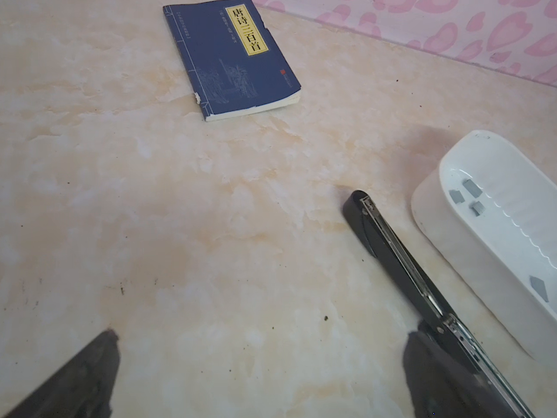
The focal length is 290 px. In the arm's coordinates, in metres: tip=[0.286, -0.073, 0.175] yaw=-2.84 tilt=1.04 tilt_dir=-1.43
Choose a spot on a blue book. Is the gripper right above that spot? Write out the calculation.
Blue book: pixel (244, 80)
Spot straight below the gripper: (199, 364)
Error right in the image ≈ 0.027 m
Error up in the image ≈ 0.290 m
Image right, in the arm's axes = (cos(yaw), sin(yaw)) = (cos(-2.84), sin(-2.84)) = (-0.955, -0.297)
Image up, in the arm's axes = (-sin(yaw), cos(yaw)) = (0.297, -0.955)
Move = error right × image right + error up × image up = 0.027 × (-0.955, -0.297) + 0.290 × (0.297, -0.955) = (0.060, -0.285) m
Goal = tip + move = (0.286, -0.073) + (0.060, -0.285) = (0.346, -0.358) m
Length of the move = √(0.060² + (-0.285)²) = 0.291 m
Lined up (within 0.02 m)? 0.291 ≥ 0.02, so no
